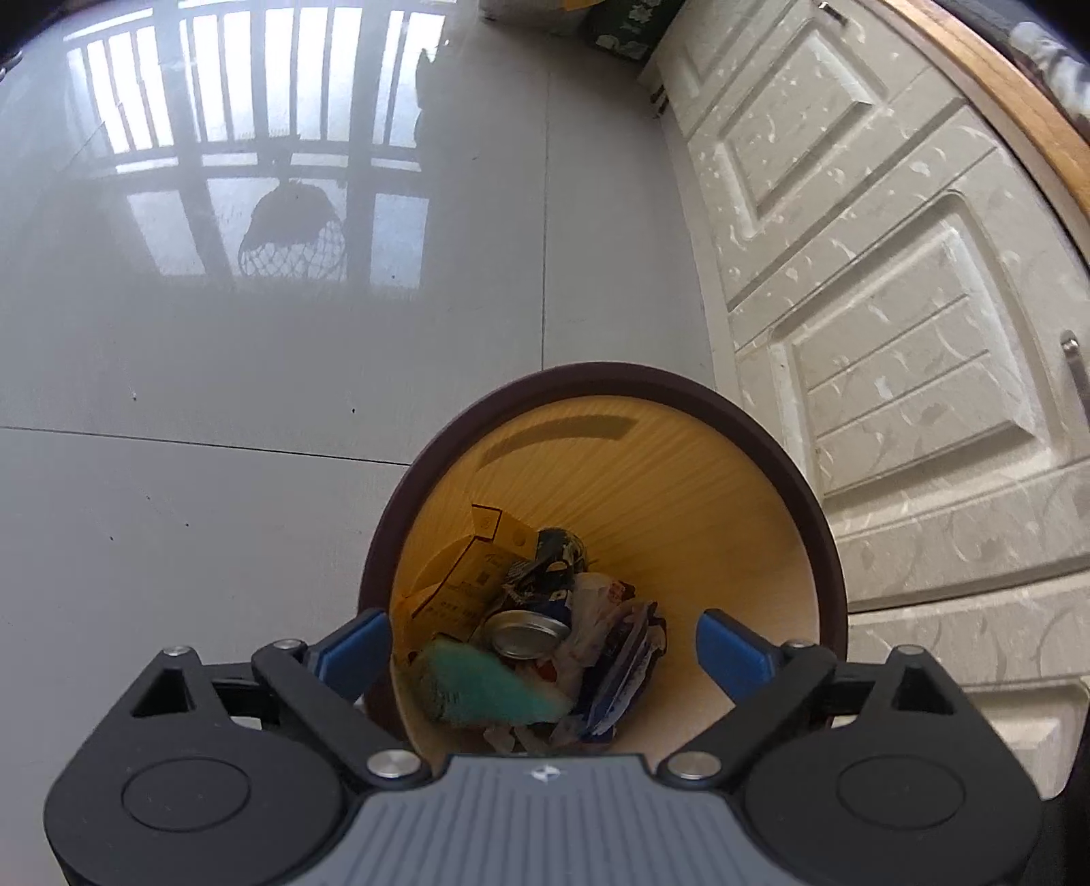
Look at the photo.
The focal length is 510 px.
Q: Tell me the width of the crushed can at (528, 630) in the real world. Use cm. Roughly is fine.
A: 5 cm
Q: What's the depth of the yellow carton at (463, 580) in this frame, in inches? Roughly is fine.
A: 13 in
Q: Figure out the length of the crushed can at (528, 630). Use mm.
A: 103 mm
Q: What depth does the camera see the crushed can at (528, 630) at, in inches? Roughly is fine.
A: 13 in
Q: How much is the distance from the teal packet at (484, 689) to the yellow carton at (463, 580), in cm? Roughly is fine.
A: 8 cm
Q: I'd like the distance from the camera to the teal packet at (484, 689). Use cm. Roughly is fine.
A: 30 cm
